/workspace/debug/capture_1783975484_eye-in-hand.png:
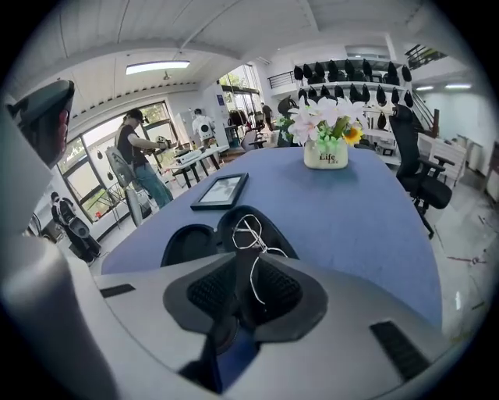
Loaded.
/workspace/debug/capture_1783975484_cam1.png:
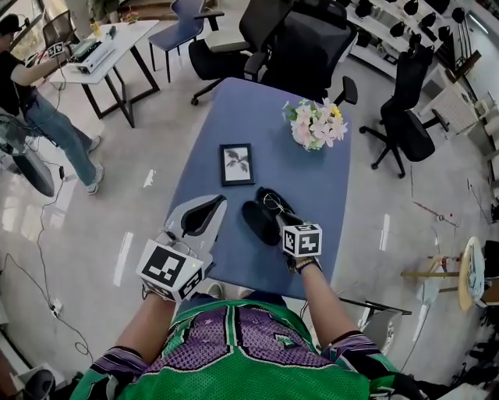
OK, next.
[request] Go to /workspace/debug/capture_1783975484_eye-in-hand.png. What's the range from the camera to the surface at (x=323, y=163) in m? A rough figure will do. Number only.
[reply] 0.3
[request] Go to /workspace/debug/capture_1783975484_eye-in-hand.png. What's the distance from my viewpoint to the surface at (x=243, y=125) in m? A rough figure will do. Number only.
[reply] 5.0
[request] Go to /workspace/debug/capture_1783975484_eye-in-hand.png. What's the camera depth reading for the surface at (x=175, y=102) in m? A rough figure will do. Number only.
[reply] 2.8
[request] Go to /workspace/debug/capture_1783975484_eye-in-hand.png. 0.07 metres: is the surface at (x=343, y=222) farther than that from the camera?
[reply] yes
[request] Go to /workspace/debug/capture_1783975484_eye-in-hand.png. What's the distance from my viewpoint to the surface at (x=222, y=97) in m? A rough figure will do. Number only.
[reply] 3.9
